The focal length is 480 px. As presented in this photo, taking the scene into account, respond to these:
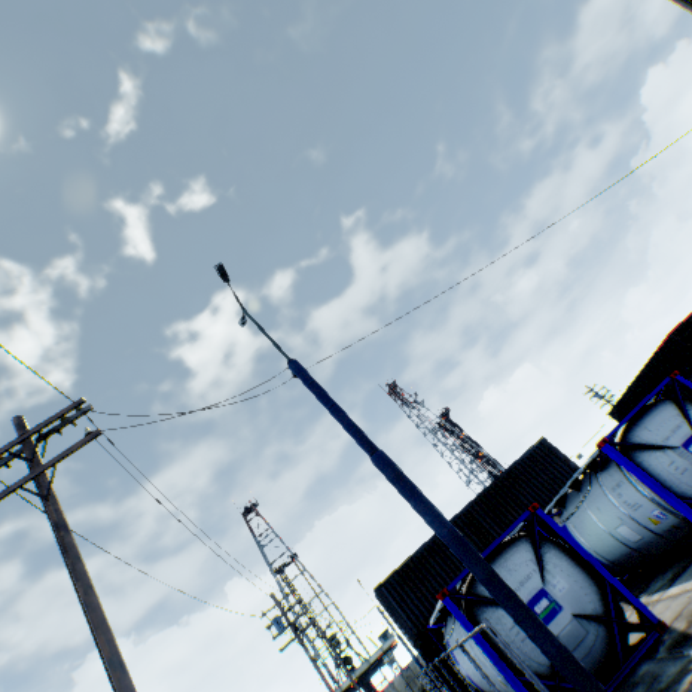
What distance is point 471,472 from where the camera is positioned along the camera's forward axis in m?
71.4

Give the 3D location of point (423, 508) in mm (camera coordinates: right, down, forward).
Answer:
(1241, 2625, 7746)

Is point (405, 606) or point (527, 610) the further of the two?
point (405, 606)

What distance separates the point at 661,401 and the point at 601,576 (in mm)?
4751

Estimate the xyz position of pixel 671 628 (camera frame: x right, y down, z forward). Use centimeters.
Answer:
(589, 512, 878)

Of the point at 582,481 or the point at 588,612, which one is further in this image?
the point at 582,481

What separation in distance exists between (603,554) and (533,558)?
5.74m

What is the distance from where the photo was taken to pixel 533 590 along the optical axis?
9650mm

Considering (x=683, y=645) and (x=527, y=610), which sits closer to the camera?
(x=527, y=610)

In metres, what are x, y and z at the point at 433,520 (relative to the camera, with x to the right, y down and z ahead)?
(1.39, 2.77, 7.63)

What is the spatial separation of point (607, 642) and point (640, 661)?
587 millimetres

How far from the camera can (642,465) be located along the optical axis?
36.4ft

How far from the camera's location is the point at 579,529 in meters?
14.5

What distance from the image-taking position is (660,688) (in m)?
7.14

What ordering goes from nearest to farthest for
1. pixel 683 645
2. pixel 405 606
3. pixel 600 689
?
pixel 600 689
pixel 683 645
pixel 405 606

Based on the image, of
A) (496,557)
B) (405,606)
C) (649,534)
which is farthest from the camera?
(405,606)

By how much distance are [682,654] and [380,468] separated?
17.7 ft

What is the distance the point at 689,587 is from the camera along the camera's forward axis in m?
9.93

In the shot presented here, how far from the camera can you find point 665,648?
27.1 ft

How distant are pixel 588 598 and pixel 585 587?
219 millimetres

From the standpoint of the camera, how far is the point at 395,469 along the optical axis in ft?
26.8

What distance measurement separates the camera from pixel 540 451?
85.6ft

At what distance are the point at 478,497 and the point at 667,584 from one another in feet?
45.0
